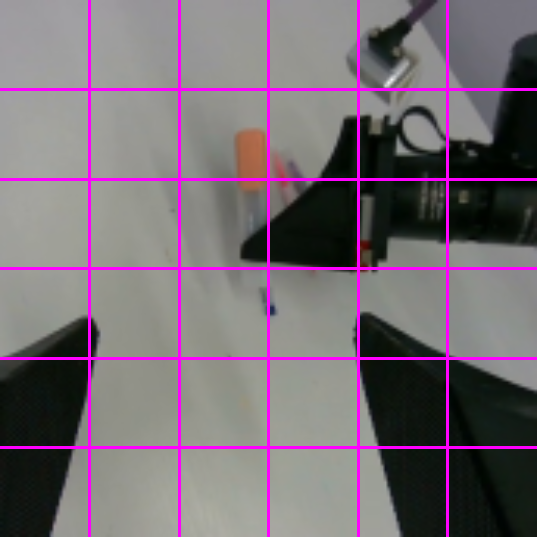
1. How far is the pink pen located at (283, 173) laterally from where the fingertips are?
6.1 cm right
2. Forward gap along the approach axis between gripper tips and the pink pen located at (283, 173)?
29.2 cm
